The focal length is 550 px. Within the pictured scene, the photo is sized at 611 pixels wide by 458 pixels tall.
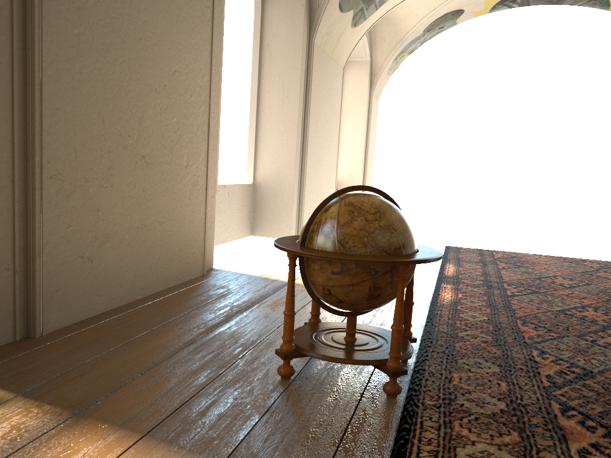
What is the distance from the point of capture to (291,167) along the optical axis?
38.0 feet

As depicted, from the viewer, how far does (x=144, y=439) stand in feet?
9.91

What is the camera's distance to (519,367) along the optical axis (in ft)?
14.8

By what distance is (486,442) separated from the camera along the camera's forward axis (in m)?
3.20

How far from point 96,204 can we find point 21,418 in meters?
2.45

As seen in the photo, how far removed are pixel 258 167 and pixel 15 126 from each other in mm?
7626

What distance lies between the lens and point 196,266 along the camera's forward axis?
24.0 ft

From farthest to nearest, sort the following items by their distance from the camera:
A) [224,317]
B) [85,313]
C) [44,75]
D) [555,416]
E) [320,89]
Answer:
[320,89] → [224,317] → [85,313] → [44,75] → [555,416]

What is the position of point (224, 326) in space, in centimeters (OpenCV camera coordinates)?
(-77, 93, 523)

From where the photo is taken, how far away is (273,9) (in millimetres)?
11389

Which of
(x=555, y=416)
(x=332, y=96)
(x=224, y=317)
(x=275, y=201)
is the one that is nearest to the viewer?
(x=555, y=416)

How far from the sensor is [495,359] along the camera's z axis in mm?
4669

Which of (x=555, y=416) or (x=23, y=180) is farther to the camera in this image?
(x=23, y=180)

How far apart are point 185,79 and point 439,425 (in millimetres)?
4990

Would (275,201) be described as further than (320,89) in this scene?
No

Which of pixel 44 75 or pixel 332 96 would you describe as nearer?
pixel 44 75

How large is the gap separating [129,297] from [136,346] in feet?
4.77

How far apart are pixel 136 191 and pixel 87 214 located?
2.68 ft

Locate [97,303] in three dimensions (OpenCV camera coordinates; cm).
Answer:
(-203, 73, 534)

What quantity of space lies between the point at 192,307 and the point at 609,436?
3969 millimetres

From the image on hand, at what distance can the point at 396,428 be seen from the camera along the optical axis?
132 inches

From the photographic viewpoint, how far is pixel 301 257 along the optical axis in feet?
13.0

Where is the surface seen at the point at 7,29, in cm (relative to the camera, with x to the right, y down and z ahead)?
(-225, -150, 416)
